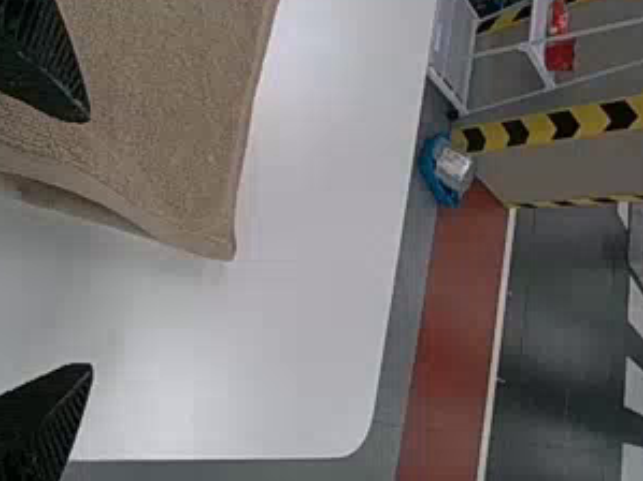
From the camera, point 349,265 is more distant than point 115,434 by 16.3cm.
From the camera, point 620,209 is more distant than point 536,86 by 331.7cm.
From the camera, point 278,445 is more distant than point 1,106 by 15.6cm.
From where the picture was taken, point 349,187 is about 41.7cm away.
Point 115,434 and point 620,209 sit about 622.2cm from each other.
